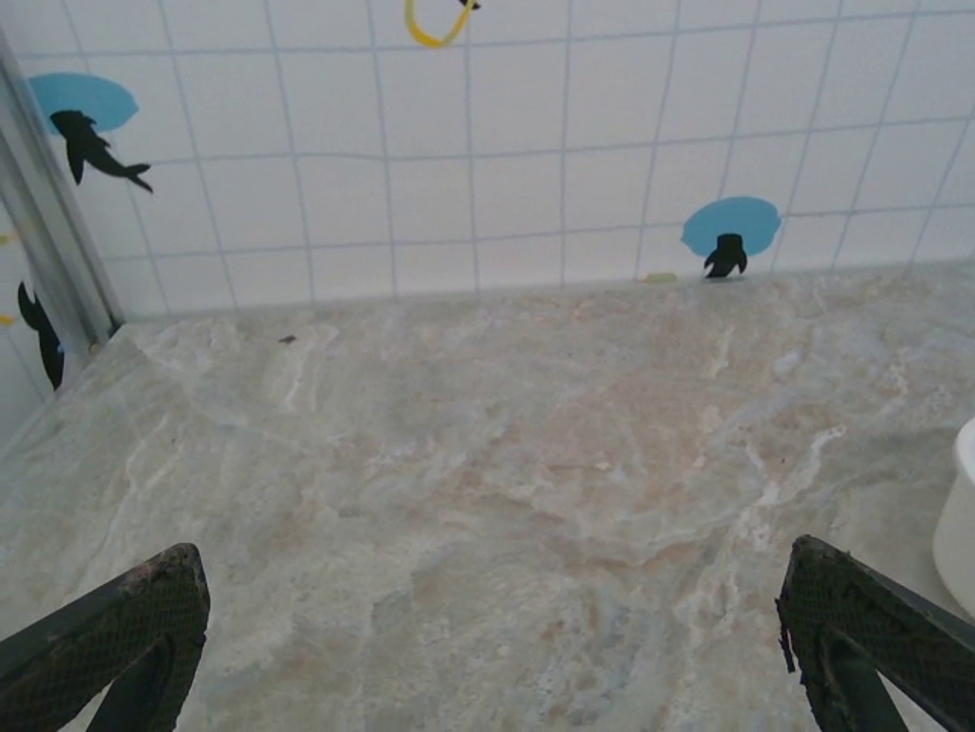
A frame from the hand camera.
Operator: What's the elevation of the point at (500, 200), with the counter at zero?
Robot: 6.7 cm
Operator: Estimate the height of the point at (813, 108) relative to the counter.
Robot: 12.8 cm
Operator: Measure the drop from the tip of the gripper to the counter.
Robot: 15.6 cm
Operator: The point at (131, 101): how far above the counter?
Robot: 16.4 cm
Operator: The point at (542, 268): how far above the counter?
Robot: 0.0 cm
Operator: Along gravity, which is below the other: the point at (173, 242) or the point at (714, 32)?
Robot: The point at (173, 242)
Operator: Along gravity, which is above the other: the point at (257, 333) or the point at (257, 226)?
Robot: The point at (257, 226)
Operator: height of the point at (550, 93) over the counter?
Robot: 15.0 cm
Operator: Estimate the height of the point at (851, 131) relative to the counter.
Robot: 10.8 cm
